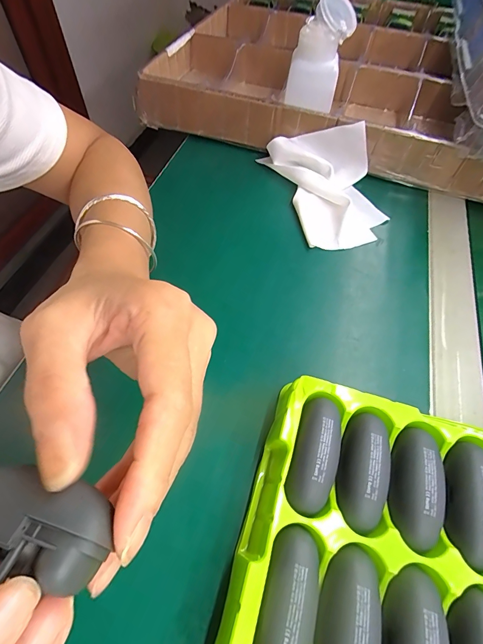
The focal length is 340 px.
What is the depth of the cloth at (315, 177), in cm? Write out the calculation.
Endpoints: (309, 133), (338, 250)
Actual span ≈ 12.6 cm
Span in the image = √((338 − 309)² + (250 − 133)²) = 121 px
Depth = focal length × actual span / span in the image = 340 × 12.6 / 121 = 35.4 cm
